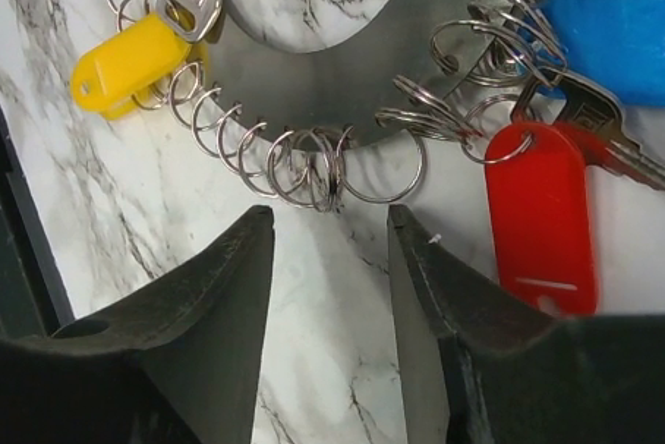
is the red-tagged key @ (x=542, y=211) farther from the camera than the yellow-tagged key @ (x=132, y=65) or closer? one word please closer
Across the image, toward the yellow-tagged key @ (x=132, y=65), which way does the red-tagged key @ (x=542, y=211) need to go? Left or right? left
Is the robot hand farther left than the blue-tagged key @ (x=656, y=43)? Answer yes or no. Yes.
quick one: in the image, would the red-tagged key @ (x=542, y=211) go down or up to get to the yellow-tagged key @ (x=132, y=65)? up
